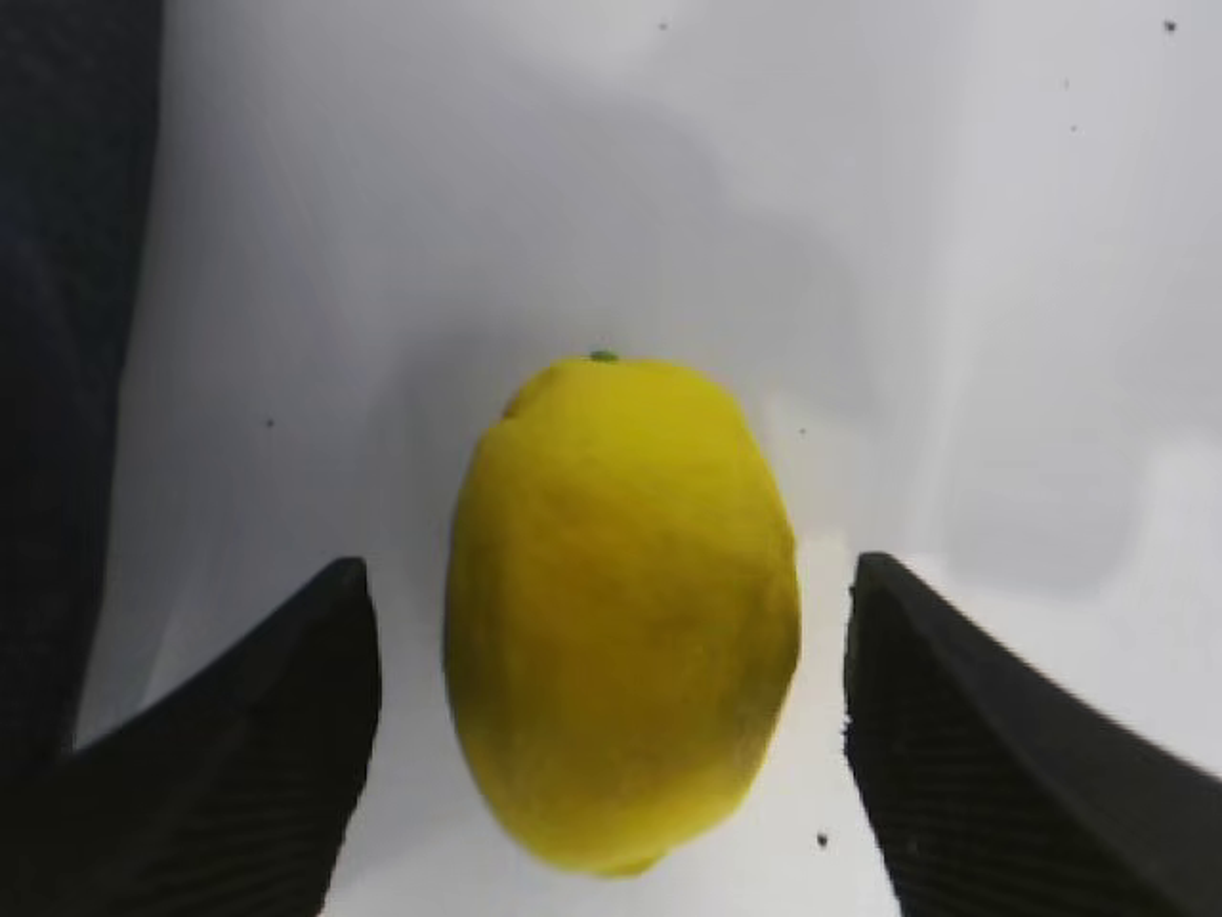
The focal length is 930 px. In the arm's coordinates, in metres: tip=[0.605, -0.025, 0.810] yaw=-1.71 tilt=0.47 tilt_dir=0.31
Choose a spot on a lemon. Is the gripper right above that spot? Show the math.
Lemon: pixel (621, 612)
Spot straight below the gripper: (606, 621)
Error right in the picture ~ 0.004 m
Error up in the picture ~ 0.005 m
Picture right, in the arm's axes = (cos(yaw), sin(yaw)) = (cos(-1.71), sin(-1.71)) = (-0.139, -0.990)
Picture up, in the arm's axes = (-sin(yaw), cos(yaw)) = (0.990, -0.139)
Move = error right * picture right + error up * picture up = 0.004 * (-0.139, -0.990) + 0.005 * (0.990, -0.139) = (0.004, -0.005) m
Target = tip + move = (0.605, -0.025) + (0.004, -0.005) = (0.609, -0.030) m
Length of the move = sqrt(0.004**2 + (-0.005)**2) = 0.006 m
Lined up (within 0.02 m)? 0.006 < 0.02, so yes
